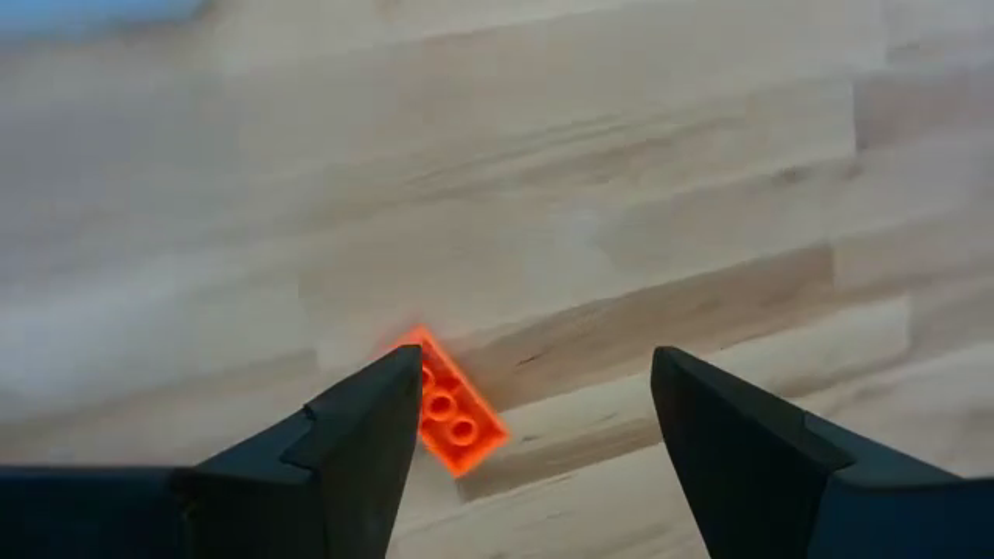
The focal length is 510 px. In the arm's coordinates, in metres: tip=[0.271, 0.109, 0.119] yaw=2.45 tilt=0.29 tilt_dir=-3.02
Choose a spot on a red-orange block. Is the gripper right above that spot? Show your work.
Red-orange block: pixel (463, 432)
Going straight down, the gripper lands at: (467, 285)
Error right in the picture ≈ -0.005 m
Error up in the picture ≈ -0.065 m
Picture right, in the arm's axes = (cos(yaw), sin(yaw)) = (cos(2.45), sin(2.45)) = (-0.770, 0.638)
Picture up, in the arm's axes = (-sin(yaw), cos(yaw)) = (-0.638, -0.770)
Move = error right × picture right + error up × picture up = -0.005 × (-0.770, 0.638) + (-0.065) × (-0.638, -0.770) = (0.045, 0.047) m
New position = tip + move = (0.271, 0.109) + (0.045, 0.047) = (0.316, 0.156) m
Length of the move = √(0.045² + 0.047²) = 0.065 m
Lined up (within 0.02 m)? 0.065 ≥ 0.02, so no
